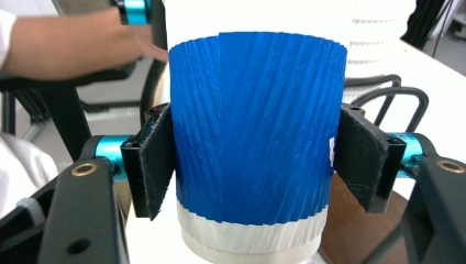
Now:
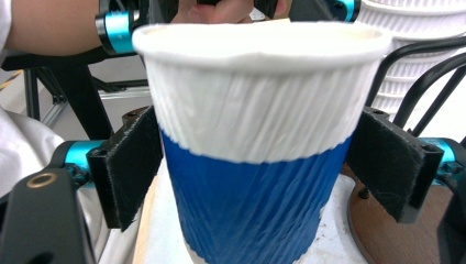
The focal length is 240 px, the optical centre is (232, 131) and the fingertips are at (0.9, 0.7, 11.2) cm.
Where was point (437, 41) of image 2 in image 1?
[364, 79]
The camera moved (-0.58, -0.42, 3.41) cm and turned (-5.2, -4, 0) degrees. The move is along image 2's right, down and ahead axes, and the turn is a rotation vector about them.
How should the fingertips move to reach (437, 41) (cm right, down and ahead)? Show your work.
In image 1: (364, 79)
Lens distortion: small
Without the rotation = (364, 79) rotated by (5.2, 4, 0) degrees = (390, 53)
Shift in x = 390 − 437 = -47 px
Pixels from centre = 390 − 232 = 158 px
Depth = (focal length × move right − pixels from centre × move ahead) ÷ shift = (240 × (-0.58) − 158 × 3.41) ÷ (-47) = (-139.2 − 538.78) ÷ (-47) = -677.98 ÷ (-47) = 14.4 cm
Right of the camera = (x − centre x) × depth ÷ focal length = (437 − 232) × 14.4 ÷ 240 = 12.3 cm
Down from the camera = (y − centre y) × depth ÷ focal length = (41 − 131) × 14.4 ÷ 240 = -5.4 cm
Offset = (right, down, depth) − fingertips = (12.3, -5.4, 14.4) − (0.9, 0.7, 11.2) = (11.4, -6.1, 3.2) cm
Between the fingers? no
